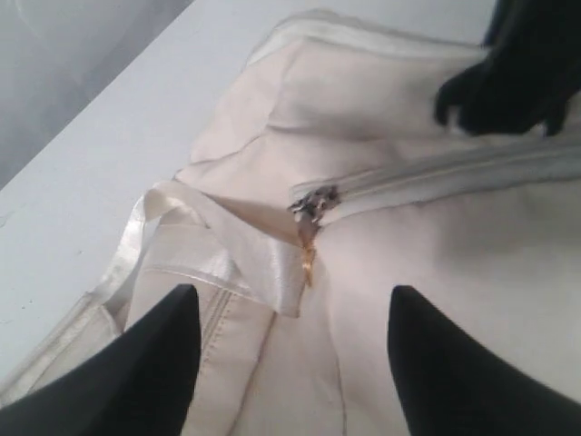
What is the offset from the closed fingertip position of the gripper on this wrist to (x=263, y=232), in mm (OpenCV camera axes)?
(-15, -13, 117)

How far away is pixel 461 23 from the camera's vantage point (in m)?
0.472

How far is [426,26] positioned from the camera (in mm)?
481

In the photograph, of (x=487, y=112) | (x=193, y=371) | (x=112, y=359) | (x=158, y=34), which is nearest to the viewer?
(x=112, y=359)

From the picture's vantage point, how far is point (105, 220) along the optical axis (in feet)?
1.241

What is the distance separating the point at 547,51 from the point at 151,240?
0.862 feet

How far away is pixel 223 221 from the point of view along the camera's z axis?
26.8 cm

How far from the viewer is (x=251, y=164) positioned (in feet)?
0.840

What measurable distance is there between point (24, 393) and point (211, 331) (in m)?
0.148

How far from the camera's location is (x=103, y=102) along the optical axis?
0.487 meters

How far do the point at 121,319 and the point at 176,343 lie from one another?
0.215 metres

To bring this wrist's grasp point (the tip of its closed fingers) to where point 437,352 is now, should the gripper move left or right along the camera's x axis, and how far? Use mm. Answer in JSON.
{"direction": "right", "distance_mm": 27}

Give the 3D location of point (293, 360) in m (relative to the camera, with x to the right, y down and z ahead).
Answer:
(0.002, 0.088, 0.243)

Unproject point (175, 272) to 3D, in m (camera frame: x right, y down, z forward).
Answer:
(-0.072, 0.047, 0.283)

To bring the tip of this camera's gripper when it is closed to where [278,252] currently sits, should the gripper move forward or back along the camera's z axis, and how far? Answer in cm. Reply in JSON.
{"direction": "forward", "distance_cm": 11.2}

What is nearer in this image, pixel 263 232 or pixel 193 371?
pixel 193 371

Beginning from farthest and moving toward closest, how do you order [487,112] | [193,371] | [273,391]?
[273,391] → [487,112] → [193,371]

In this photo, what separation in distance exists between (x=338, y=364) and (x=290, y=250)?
0.059 metres

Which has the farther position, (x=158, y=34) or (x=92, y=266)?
(x=158, y=34)

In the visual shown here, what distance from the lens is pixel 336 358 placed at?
215 mm

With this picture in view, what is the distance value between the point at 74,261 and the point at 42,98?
0.706 feet

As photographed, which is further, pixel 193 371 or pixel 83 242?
pixel 83 242

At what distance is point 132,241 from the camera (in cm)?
31.8

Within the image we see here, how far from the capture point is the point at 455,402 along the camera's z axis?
0.079 m

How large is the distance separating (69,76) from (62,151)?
0.322 ft

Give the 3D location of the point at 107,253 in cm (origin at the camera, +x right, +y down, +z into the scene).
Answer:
(-14.3, 4.4, 35.5)

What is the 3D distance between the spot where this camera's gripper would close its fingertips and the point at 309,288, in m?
0.114
